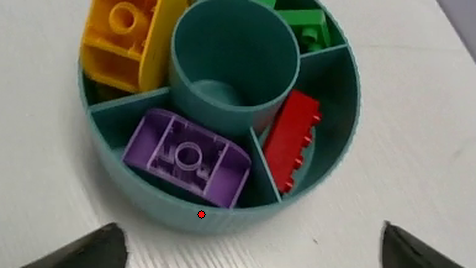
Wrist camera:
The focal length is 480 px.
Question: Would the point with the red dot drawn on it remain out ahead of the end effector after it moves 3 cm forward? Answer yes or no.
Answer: Yes.

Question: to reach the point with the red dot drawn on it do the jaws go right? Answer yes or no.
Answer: No.

